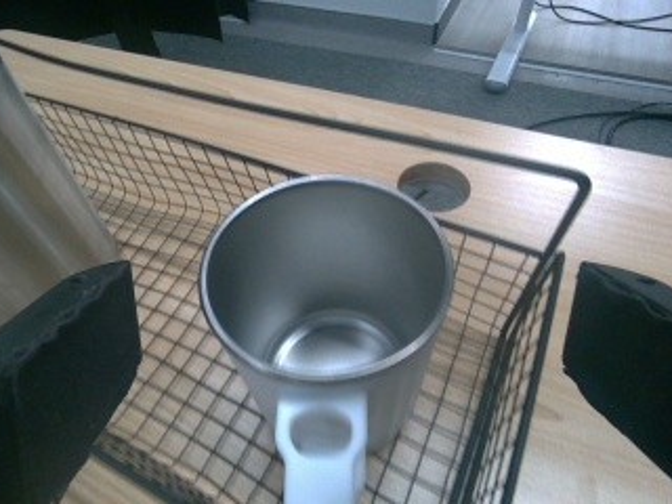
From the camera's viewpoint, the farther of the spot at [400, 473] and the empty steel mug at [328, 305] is the empty steel mug at [328, 305].
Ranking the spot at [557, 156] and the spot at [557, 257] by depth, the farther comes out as the spot at [557, 156].
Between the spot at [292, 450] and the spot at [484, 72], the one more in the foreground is the spot at [292, 450].
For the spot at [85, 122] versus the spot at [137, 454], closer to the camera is the spot at [137, 454].
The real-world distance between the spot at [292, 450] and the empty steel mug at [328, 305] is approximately 0.118m.
